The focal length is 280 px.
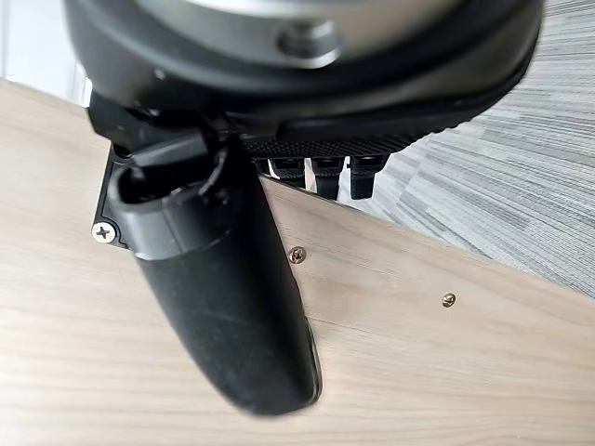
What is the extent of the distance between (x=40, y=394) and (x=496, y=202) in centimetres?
105.7

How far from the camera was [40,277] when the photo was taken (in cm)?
11.3

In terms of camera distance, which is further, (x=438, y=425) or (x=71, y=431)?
(x=438, y=425)

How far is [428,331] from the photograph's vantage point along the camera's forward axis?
0.175m

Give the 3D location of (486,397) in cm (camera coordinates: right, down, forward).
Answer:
(14.0, 12.2, 20.6)

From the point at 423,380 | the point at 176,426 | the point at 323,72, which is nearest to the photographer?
the point at 323,72

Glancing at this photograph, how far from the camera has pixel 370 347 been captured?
16.7 cm

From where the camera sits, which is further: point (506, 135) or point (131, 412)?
point (506, 135)

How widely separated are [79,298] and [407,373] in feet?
0.615

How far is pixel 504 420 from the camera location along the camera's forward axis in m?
0.217

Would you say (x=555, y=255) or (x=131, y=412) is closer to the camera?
(x=131, y=412)

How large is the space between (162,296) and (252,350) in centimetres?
2.5

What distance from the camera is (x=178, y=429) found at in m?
0.149

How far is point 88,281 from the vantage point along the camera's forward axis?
0.387ft

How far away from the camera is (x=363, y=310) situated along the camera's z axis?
158mm

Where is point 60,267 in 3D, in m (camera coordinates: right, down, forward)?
(-0.097, 0.014, 0.114)

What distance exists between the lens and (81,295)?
11.9 centimetres

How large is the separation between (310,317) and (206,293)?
9.6 centimetres

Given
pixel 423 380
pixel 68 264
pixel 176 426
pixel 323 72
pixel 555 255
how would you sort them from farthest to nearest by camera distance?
1. pixel 555 255
2. pixel 423 380
3. pixel 176 426
4. pixel 68 264
5. pixel 323 72

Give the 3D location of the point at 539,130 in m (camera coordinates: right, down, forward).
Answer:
(0.715, -0.300, 0.820)

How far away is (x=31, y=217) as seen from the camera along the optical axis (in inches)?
4.21

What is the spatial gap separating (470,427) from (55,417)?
26.6 centimetres

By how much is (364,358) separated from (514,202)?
0.910 meters
